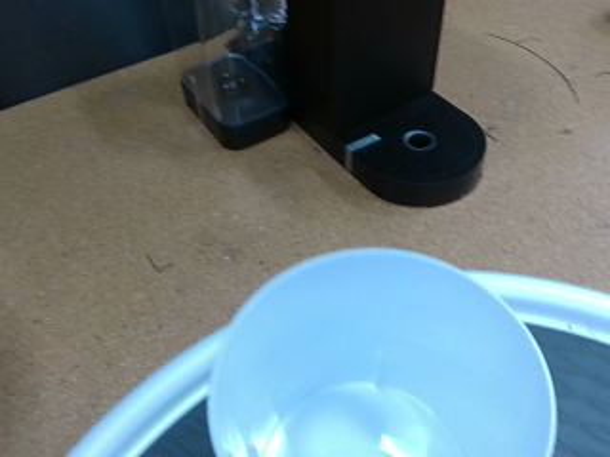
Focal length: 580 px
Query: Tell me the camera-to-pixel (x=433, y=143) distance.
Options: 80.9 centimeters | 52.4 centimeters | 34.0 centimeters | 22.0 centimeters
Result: 52.4 centimeters
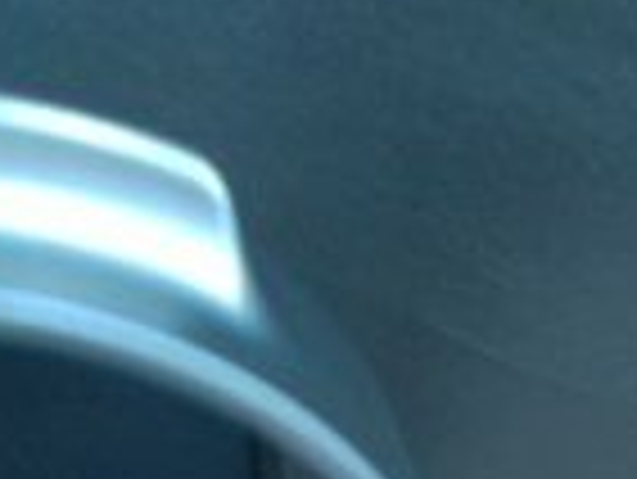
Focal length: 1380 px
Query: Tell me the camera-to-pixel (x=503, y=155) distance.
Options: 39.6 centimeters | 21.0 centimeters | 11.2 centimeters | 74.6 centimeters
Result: 39.6 centimeters
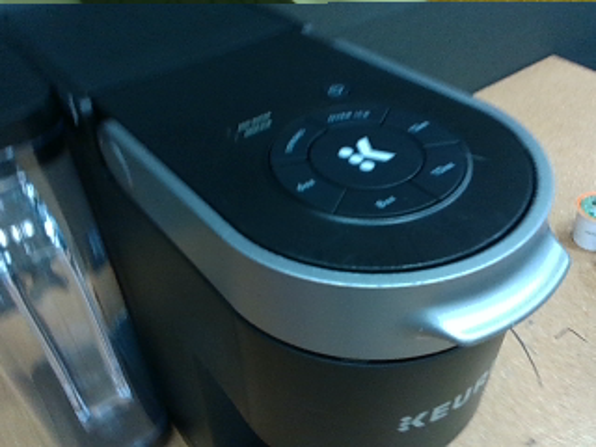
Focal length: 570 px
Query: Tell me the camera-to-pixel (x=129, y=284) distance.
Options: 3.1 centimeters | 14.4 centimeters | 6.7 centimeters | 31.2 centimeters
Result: 31.2 centimeters
